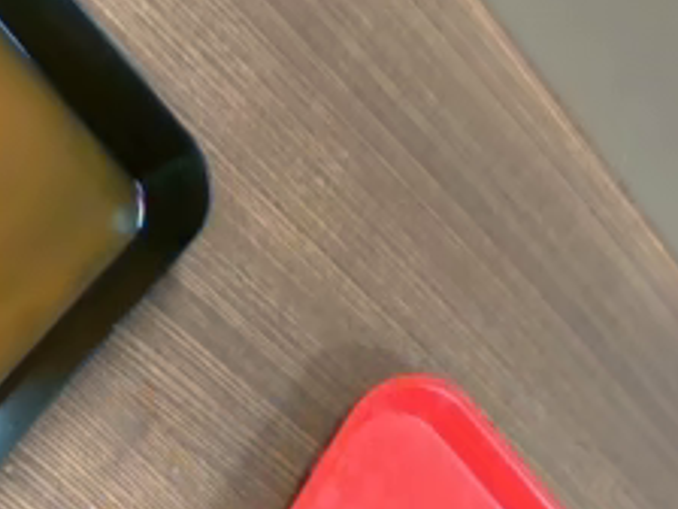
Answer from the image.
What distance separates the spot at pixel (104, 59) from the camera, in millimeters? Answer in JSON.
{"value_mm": 320}
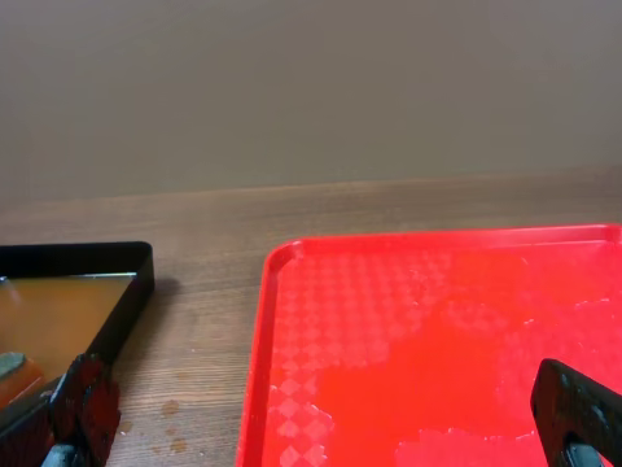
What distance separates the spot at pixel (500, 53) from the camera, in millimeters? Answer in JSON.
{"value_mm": 538}
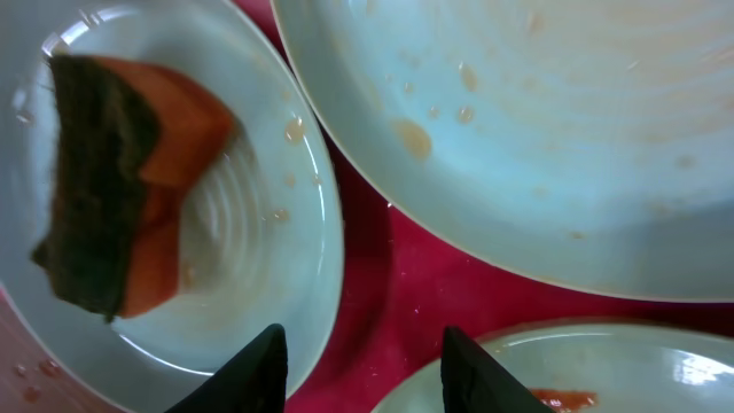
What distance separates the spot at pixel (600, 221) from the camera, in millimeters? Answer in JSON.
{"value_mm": 103}
